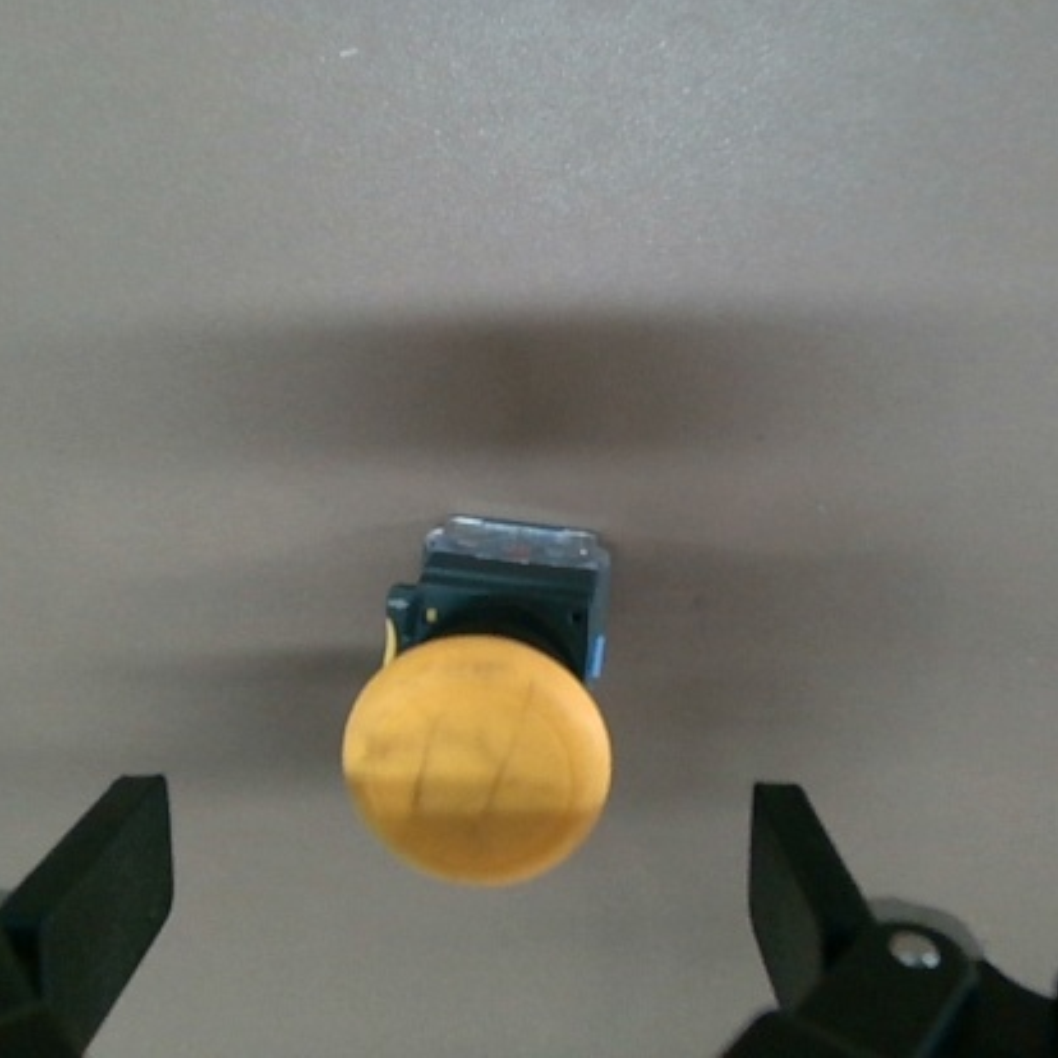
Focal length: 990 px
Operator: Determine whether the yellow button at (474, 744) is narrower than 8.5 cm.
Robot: Yes
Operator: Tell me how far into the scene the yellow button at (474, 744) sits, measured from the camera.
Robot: The camera is 141 mm from the yellow button at (474, 744).
